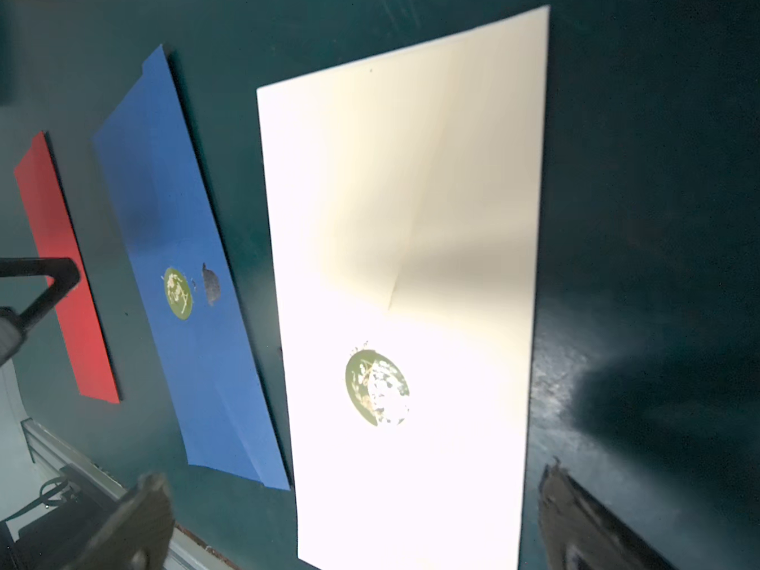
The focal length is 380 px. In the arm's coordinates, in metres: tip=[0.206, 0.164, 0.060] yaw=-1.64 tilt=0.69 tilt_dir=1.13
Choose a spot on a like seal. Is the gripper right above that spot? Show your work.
Like seal: at (376, 387)
Spot straight below the gripper: (439, 405)
Gap right in the image ≈ -0.026 m
Gap up in the image ≈ -0.003 m
Image right, in the arm's axes = (cos(yaw), sin(yaw)) = (cos(-1.64), sin(-1.64)) = (-0.069, -0.998)
Image up, in the arm's axes = (-sin(yaw), cos(yaw)) = (0.998, -0.069)
Move = gap right · image right + gap up · image up = -0.026 · (-0.069, -0.998) + (-0.003) · (0.998, -0.069) = (-0.001, 0.026) m
New position = tip + move = (0.206, 0.164) + (-0.001, 0.026) = (0.205, 0.190) m
Distance to move = √((-0.001)² + 0.026²) = 0.026 m
Lined up (within 0.02 m)? 0.026 ≥ 0.02, so no
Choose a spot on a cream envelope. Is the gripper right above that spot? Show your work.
Cream envelope: at (406, 212)
Spot straight below the gripper: (439, 405)
Gap right in the image ≈ -0.014 m
Gap up in the image ≈ 0.062 m
Image right, in the arm's axes = (cos(yaw), sin(yaw)) = (cos(-1.64), sin(-1.64)) = (-0.069, -0.998)
Image up, in the arm's axes = (-sin(yaw), cos(yaw)) = (0.998, -0.069)
Move = gap right · image right + gap up · image up = -0.014 · (-0.069, -0.998) + 0.062 · (0.998, -0.069) = (0.063, 0.010) m
New position = tip + move = (0.206, 0.164) + (0.063, 0.010) = (0.269, 0.174) m
Distance to move = √(0.063² + 0.010²) = 0.064 m
Lined up (within 0.02 m)? 0.064 ≥ 0.02, so no
